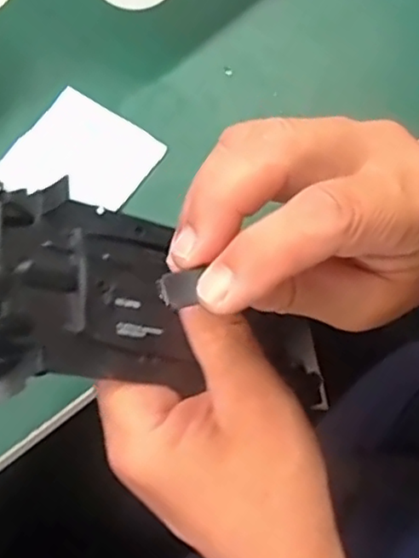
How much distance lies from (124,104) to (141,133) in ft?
0.076

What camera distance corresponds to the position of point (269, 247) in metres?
0.181

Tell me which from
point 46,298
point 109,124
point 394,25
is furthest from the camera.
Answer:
point 394,25

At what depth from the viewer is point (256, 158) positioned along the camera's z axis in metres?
0.187

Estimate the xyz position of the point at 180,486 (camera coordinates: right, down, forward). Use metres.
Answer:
(-0.010, 0.067, 0.221)

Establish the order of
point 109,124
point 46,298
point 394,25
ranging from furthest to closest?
point 394,25 → point 109,124 → point 46,298

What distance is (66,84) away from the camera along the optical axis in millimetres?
362

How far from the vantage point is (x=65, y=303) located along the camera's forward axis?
8.62 inches

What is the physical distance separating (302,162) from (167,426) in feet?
0.325

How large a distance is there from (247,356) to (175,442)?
0.039 meters

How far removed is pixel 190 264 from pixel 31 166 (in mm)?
185

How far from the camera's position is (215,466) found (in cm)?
21.6

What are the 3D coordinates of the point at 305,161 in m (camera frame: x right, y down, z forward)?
(0.029, -0.035, 0.189)

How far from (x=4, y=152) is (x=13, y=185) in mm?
27

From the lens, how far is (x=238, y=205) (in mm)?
190

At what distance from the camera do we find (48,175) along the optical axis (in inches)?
13.51

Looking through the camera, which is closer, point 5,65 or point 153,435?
point 153,435

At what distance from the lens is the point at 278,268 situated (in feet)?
0.596

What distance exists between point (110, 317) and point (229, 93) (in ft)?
0.653

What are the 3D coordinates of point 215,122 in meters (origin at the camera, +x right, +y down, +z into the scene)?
(0.003, -0.092, 0.368)

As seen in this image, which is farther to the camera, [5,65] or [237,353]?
[5,65]

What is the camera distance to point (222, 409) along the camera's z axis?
0.227 metres

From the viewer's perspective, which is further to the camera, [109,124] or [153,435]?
[109,124]
